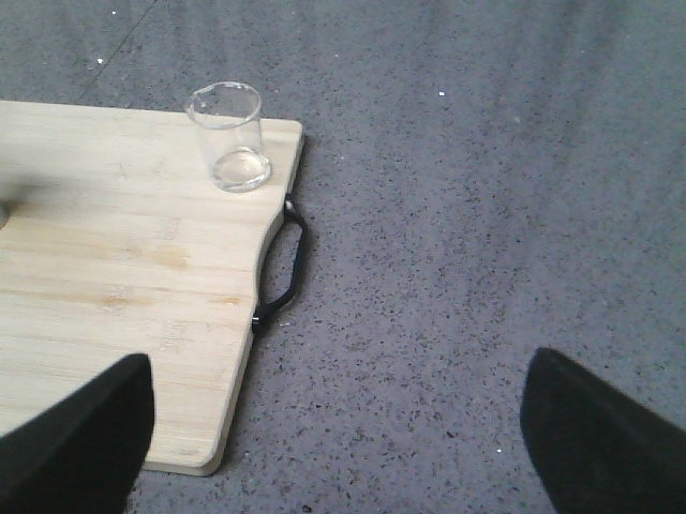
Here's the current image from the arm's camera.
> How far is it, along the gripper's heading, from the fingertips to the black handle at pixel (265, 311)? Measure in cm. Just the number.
18
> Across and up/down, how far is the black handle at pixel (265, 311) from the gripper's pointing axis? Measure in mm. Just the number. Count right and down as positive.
-47, 76
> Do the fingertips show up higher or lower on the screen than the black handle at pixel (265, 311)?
lower
